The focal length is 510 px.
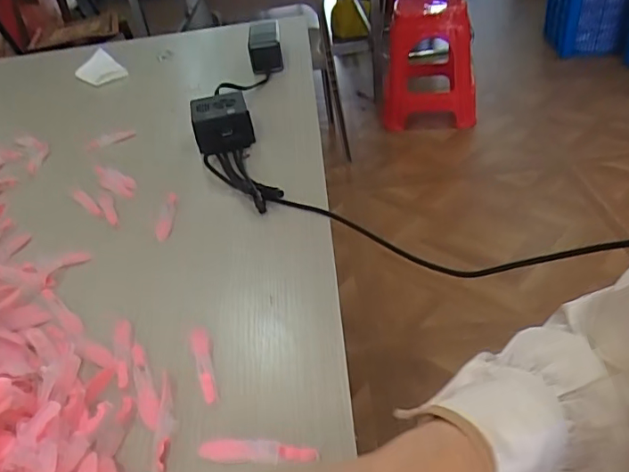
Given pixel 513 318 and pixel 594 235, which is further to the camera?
pixel 594 235

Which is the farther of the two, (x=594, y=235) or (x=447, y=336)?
(x=594, y=235)

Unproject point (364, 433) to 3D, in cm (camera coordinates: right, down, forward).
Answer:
(11.8, 46.4, 119.6)

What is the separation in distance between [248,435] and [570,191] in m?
1.620

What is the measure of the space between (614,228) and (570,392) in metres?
1.505

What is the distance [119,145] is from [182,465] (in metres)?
0.522

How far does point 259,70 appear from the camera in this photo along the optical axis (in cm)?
91.4

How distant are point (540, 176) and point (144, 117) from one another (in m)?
1.345

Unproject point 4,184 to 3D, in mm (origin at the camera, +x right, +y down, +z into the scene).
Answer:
(-399, -66, 668)

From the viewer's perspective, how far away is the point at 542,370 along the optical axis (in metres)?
0.323

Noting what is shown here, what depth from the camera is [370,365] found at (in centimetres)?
125.7

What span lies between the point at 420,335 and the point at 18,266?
3.244 feet

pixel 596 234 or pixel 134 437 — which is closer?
pixel 134 437

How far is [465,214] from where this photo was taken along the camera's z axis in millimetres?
1686

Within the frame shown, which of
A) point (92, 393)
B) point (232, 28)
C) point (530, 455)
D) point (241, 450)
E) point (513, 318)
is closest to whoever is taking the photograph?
point (530, 455)

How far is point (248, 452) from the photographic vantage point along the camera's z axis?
0.330 m

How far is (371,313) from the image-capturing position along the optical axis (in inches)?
56.97

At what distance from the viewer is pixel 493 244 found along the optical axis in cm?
160.3

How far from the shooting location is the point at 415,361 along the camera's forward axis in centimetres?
126.3

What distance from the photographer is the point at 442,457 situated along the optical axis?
9.81 inches

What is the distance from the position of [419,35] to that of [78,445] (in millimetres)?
2109

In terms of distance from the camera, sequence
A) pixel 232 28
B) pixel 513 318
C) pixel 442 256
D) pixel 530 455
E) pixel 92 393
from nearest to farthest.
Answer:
pixel 530 455, pixel 92 393, pixel 232 28, pixel 513 318, pixel 442 256

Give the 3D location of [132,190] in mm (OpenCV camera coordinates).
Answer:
(-221, -56, 629)
